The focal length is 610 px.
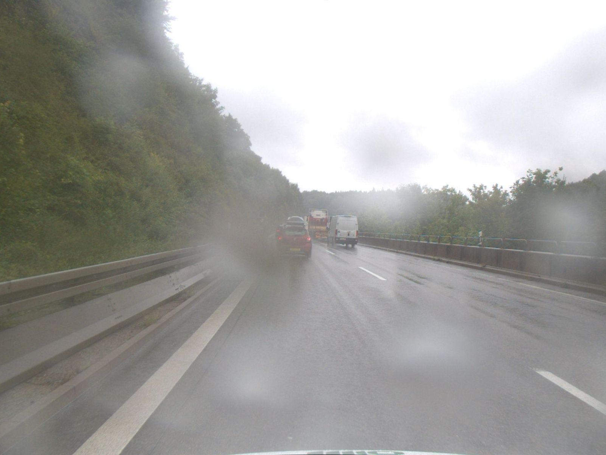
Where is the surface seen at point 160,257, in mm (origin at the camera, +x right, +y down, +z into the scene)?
(-2702, 535, 11687)

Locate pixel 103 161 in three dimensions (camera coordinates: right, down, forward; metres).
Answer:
(-7.18, -2.25, 22.26)

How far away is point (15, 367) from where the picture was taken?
5.68 metres

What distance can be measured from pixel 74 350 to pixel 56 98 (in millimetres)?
18159

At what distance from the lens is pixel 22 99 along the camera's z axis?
55.7 feet

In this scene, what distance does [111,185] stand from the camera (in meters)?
19.3

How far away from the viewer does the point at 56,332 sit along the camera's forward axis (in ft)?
21.6

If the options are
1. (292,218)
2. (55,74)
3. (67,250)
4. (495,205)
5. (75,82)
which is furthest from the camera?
(495,205)

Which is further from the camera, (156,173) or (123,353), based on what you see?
(156,173)

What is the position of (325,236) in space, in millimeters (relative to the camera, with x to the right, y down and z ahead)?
(2515, 951, 69317)

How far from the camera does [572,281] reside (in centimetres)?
1699

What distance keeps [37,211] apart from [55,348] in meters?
8.08

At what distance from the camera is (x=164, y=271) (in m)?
12.7

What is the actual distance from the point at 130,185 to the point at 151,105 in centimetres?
1882

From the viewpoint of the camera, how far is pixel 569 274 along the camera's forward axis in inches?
722

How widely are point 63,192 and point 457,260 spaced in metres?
18.3

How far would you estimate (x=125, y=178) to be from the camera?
2279cm

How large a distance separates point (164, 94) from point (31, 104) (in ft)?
80.8

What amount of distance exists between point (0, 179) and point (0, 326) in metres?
6.98

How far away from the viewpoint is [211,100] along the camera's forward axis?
73181 millimetres

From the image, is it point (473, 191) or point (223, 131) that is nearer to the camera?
point (473, 191)

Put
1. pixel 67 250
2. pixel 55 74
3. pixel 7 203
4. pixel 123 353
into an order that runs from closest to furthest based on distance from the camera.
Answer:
pixel 123 353 → pixel 7 203 → pixel 67 250 → pixel 55 74

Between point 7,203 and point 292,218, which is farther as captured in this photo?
point 292,218
